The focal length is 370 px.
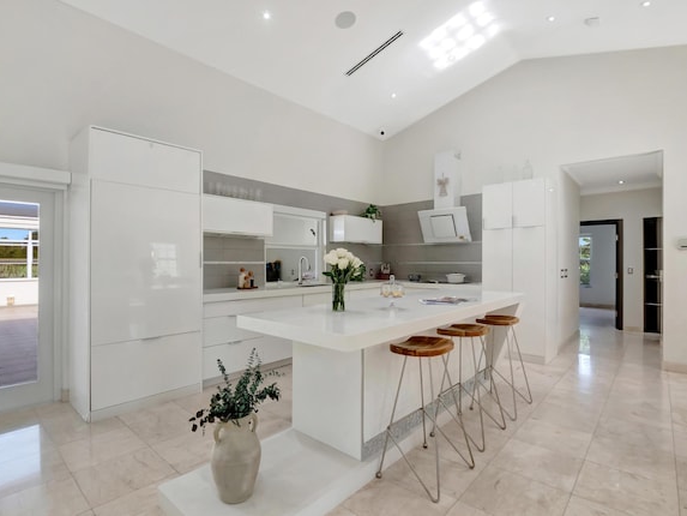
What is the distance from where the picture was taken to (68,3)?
3007mm

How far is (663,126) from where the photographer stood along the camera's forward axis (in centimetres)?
417

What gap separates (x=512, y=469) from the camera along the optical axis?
2.18 metres

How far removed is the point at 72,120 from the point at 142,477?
2.88 meters

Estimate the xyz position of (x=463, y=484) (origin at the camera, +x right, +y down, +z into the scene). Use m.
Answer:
(0.66, 1.25, 2.03)

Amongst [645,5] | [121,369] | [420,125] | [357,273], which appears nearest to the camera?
[357,273]

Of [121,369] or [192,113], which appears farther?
[192,113]

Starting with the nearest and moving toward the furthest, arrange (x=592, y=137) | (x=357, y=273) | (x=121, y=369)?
(x=357, y=273) < (x=121, y=369) < (x=592, y=137)

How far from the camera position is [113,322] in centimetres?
286

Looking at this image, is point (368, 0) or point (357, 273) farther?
point (368, 0)

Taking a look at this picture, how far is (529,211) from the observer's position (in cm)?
452

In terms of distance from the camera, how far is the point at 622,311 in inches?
255

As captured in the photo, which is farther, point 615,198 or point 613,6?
point 615,198

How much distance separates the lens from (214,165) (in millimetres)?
4147

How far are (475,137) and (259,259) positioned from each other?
3.71 m

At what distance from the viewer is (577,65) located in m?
4.69

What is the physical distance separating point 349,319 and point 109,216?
213 cm

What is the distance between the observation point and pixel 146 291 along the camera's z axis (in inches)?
120

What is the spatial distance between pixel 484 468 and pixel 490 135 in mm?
4652

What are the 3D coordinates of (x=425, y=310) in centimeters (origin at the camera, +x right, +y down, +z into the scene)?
(53, 34, 239)

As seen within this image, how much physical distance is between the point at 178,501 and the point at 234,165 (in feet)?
11.5

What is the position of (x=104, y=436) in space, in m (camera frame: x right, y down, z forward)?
(-1.68, 1.25, 2.56)

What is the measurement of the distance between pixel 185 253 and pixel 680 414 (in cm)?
435
